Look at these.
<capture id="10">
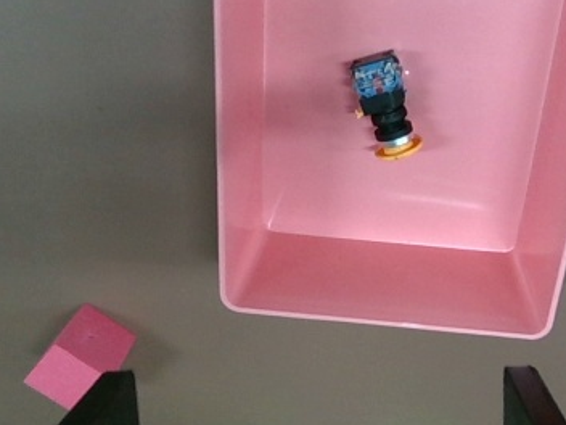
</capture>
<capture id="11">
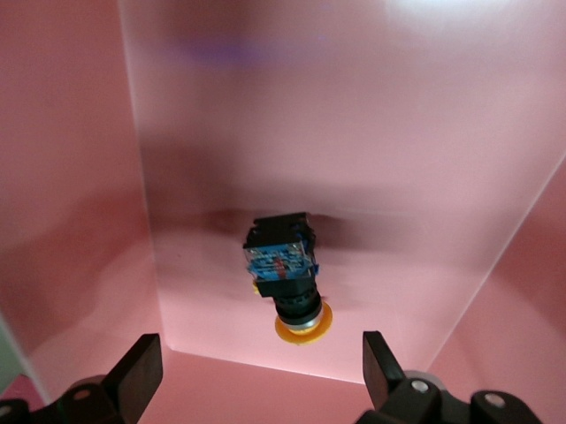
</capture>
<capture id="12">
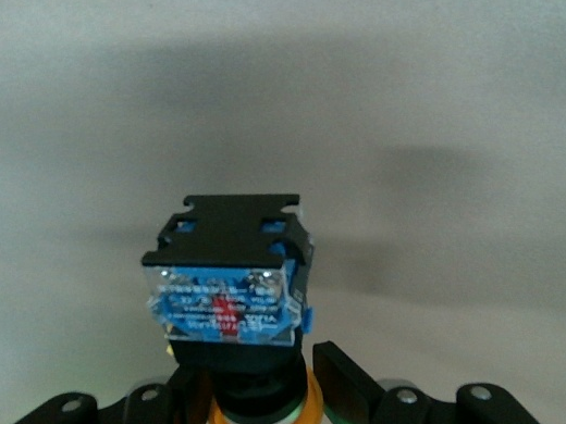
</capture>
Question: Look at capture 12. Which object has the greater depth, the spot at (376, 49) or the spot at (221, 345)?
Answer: The spot at (376, 49)

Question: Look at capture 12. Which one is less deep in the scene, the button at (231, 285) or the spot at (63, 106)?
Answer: The button at (231, 285)

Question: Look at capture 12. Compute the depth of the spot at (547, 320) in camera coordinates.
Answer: 0.202 m

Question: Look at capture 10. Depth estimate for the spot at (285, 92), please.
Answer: 0.491 m

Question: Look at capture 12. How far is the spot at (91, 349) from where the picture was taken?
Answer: 0.308 m

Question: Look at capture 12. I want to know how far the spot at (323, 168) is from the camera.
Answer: 0.204 m

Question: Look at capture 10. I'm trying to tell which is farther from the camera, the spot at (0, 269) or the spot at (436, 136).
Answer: The spot at (0, 269)

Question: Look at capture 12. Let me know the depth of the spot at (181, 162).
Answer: 0.225 m

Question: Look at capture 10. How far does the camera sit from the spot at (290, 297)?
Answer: 0.480 m

